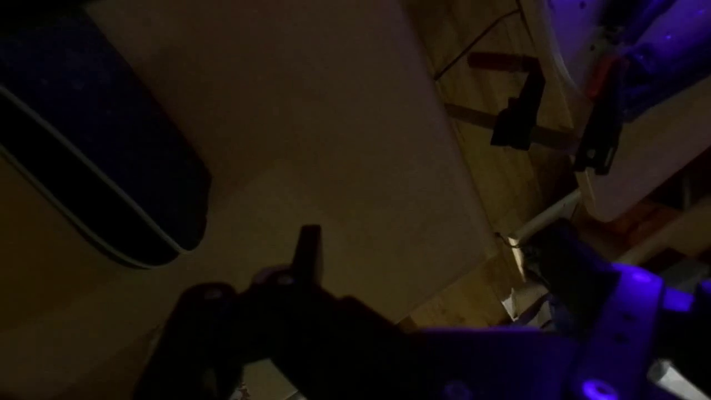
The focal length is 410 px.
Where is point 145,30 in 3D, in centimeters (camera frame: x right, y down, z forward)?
(-15.3, -12.3, 29.4)

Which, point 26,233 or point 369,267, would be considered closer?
point 26,233

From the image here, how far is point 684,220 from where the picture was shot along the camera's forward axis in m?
1.145

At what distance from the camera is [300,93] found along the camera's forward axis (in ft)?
1.138

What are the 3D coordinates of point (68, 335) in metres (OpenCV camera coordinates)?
(-0.256, 0.119, 0.361)

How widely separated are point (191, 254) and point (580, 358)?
0.351 m

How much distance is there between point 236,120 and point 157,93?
61 mm

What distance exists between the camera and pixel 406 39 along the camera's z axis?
36.1cm

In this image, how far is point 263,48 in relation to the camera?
0.324 meters

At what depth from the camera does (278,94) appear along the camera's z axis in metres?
0.341

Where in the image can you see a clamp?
[516, 119]

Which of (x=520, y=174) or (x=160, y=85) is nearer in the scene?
(x=160, y=85)

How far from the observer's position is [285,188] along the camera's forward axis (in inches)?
14.76

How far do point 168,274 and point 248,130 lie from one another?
0.495ft

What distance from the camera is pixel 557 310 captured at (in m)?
1.259

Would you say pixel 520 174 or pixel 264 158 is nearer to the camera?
pixel 264 158

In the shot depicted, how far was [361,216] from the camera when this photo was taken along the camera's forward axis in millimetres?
414

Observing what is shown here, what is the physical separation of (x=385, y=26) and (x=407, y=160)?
4.95 inches
